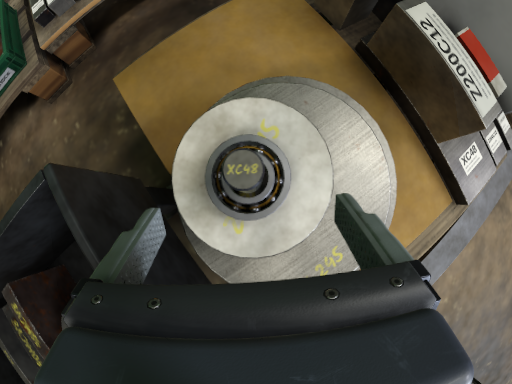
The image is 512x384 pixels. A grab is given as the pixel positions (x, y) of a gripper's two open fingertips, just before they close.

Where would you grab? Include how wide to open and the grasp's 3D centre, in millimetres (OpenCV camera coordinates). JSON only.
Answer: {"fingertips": [[198, 190], [298, 166]], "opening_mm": 90, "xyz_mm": [-7, -12, 228]}

